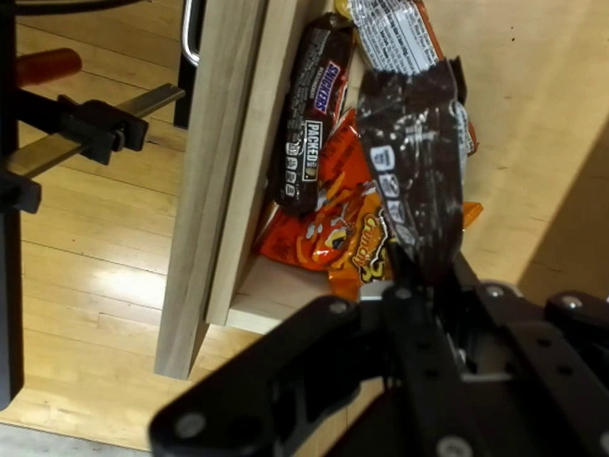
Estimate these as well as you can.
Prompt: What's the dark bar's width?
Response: 2.6 centimeters

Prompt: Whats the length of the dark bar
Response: 5.4 centimeters

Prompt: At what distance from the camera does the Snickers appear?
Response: 28.2 centimeters

